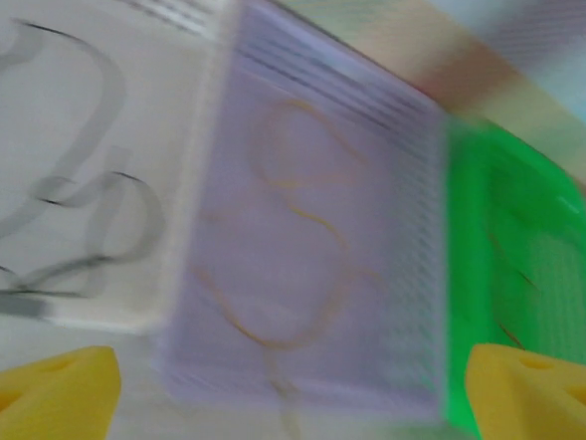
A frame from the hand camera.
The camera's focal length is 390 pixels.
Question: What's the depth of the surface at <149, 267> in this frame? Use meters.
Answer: approximately 0.321m

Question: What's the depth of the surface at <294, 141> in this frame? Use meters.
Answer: approximately 0.436m

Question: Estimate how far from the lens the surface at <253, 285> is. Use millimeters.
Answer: approximately 367mm

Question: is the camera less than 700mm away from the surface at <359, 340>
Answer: yep

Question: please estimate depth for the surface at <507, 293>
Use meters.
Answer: approximately 0.562m

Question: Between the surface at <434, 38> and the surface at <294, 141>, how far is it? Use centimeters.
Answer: approximately 17.3cm

